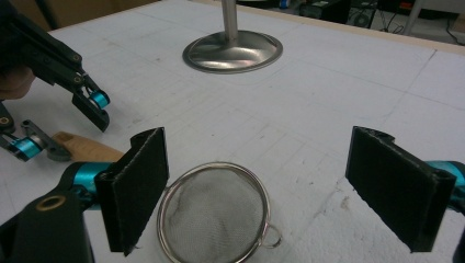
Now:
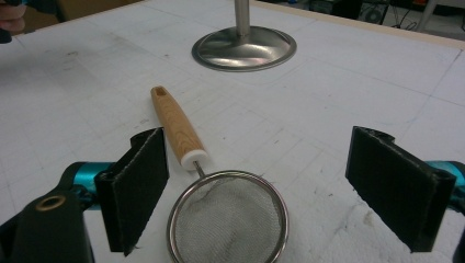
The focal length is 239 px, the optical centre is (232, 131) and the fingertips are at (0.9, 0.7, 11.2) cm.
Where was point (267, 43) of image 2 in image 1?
[254, 46]
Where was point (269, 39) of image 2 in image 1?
[256, 43]
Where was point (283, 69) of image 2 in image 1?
[270, 70]
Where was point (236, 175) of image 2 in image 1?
[224, 167]
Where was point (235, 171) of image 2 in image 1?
[223, 163]
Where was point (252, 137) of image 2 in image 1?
[239, 133]
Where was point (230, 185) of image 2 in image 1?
[218, 177]
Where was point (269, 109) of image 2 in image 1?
[255, 107]
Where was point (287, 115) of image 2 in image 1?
[273, 112]
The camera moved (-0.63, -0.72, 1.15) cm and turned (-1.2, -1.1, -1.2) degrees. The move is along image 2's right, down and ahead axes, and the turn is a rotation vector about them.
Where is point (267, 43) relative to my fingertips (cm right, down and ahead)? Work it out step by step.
Same point in image 1: (254, 46)
Lens distortion: small
Without the rotation = (254, 46) rotated by (1.2, 1.1, 1.2) degrees = (261, 41)
Shift in x = 261 − 267 = -6 px, too small to triangulate
Depth ≈ 32.7 cm
Right of the camera = (x − centre x) × depth / focal length = (267 − 232) × 32.7 / 239 = 4.8 cm
Down from the camera = (y − centre y) × depth / focal length = (43 − 131) × 32.7 / 239 = -12.0 cm
Offset = (right, down, depth) − fingertips = (4.8, -12.0, 32.7) − (0.9, 0.7, 11.2) = (3.9, -12.7, 21.5) cm
Is that point where the fingertips would close? no
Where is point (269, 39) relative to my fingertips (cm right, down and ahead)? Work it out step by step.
Same point in image 1: (256, 43)
Lens distortion: small
Without the rotation = (256, 43) rotated by (1.2, 1.1, 1.2) degrees = (263, 38)
Shift in x = 263 − 269 = -6 px, too small to triangulate
Depth ≈ 33.5 cm
Right of the camera = (x − centre x) × depth / focal length = (269 − 232) × 33.5 / 239 = 5.2 cm
Down from the camera = (y − centre y) × depth / focal length = (39 − 131) × 33.5 / 239 = -12.9 cm
Offset = (right, down, depth) − fingertips = (5.2, -12.9, 33.5) − (0.9, 0.7, 11.2) = (4.3, -13.6, 22.3) cm
Is that point where the fingertips would close? no
